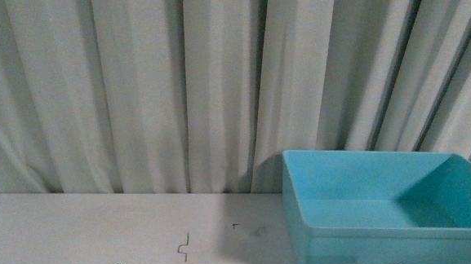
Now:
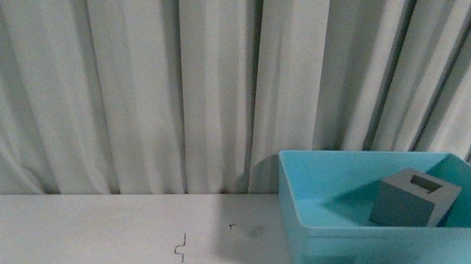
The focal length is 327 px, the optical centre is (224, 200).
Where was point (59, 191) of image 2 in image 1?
[63, 190]
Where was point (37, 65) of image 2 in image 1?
[42, 64]
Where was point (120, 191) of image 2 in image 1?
[123, 190]
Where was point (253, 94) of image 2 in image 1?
[257, 94]
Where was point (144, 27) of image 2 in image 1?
[148, 26]
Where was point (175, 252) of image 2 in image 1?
[179, 251]
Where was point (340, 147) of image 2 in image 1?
[344, 147]
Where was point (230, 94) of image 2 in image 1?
[234, 93]
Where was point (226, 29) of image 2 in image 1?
[230, 29]
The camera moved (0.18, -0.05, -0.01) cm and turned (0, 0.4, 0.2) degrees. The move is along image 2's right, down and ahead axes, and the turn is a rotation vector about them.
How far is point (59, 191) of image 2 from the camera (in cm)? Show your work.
In image 1: (63, 190)
Lens distortion: small
Without the rotation = (63, 190) rotated by (0, -0.4, -0.2) degrees = (60, 191)
Shift in x = 60 - 59 = 1 px, too small to triangulate
Depth by eye ≈ 64.4 cm
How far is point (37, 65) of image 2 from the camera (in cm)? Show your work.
In image 1: (42, 64)
Lens distortion: small
Without the rotation = (42, 64) rotated by (0, -0.4, -0.2) degrees = (39, 64)
Shift in x = 39 - 37 = 2 px, too small to triangulate
Depth by eye ≈ 50.0 cm
